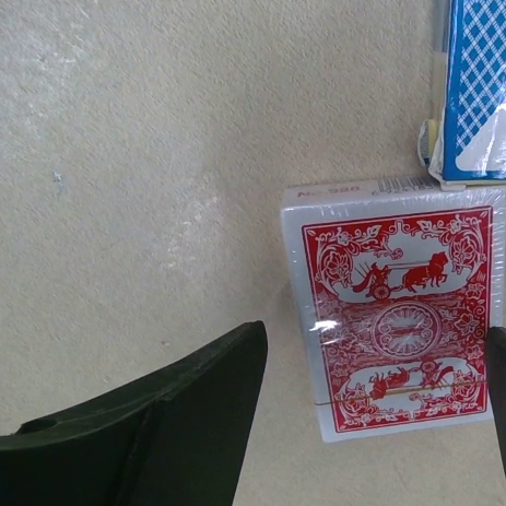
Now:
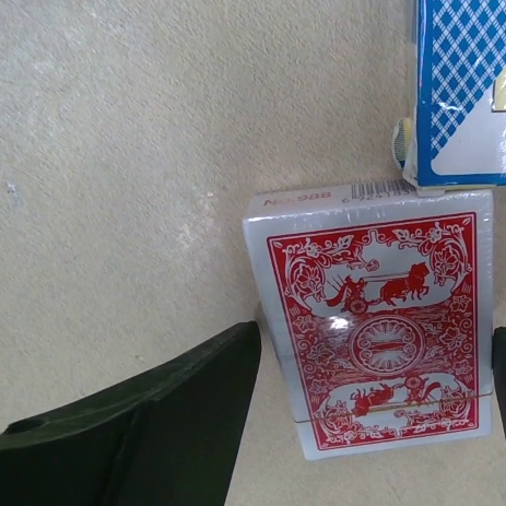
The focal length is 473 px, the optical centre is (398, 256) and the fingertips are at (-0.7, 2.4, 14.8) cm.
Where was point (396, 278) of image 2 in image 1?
[417, 266]
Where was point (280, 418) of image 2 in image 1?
[296, 404]
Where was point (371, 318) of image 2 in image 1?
[393, 304]
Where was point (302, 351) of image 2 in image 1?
[326, 335]
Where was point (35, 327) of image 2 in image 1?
[67, 312]
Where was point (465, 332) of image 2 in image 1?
[477, 319]
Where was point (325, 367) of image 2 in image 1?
[347, 351]
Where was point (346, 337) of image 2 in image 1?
[369, 321]
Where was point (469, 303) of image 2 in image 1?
[483, 291]
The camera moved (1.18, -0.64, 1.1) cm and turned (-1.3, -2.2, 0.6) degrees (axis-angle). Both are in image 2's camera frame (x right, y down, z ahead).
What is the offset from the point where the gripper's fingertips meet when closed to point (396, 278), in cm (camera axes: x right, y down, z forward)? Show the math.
In image 1: (417, 266)
Lens distortion: small
With the camera's turn undone = (417, 266) rotated by (1.3, 2.2, -0.6) degrees = (435, 255)
Parallax in x = 435 - 396 = 39 px
Pixels from centre = 435 - 398 = 37 px
Depth = (focal length × move right - pixels from centre × move ahead) / parallax = (473 × 1.18 - 37 × 1.1) / 39 = (558.14 - 40.7) / 39 = 517.44 / 39 = 13.3 cm
Right of the camera = (x - centre x) × depth / focal length = (396 - 398) × 13.3 / 473 = -0.1 cm
Down from the camera = (y - centre y) × depth / focal length = (278 - 256) × 13.3 / 473 = 0.6 cm
Offset = (right, down, depth) - fingertips = (-0.1, 0.6, 13.3) - (-0.7, 2.4, 14.8) = (0.6, -1.8, -1.5) cm
Between the fingers? no
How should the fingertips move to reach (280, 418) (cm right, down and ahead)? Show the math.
In image 1: (296, 404)
Lens distortion: small
With the camera's turn undone = (296, 404) rotated by (1.3, 2.2, -0.6) degrees = (317, 392)
Parallax in x = 317 - 280 = 37 px
Pixels from centre = 317 - 398 = -81 px
Depth = (focal length × move right - pixels from centre × move ahead) / parallax = (473 × 1.18 - (-81) × 1.1) / 37 = (558.14 - (-89.1)) / 37 = 647.24 / 37 = 17.5 cm
Right of the camera = (x - centre x) × depth / focal length = (280 - 398) × 17.5 / 473 = -4.4 cm
Down from the camera = (y - centre y) × depth / focal length = (418 - 256) × 17.5 / 473 = 6.0 cm
Offset = (right, down, depth) - fingertips = (-4.4, 6.0, 17.5) - (-0.7, 2.4, 14.8) = (-3.7, 3.6, 2.7) cm
Between the fingers? no
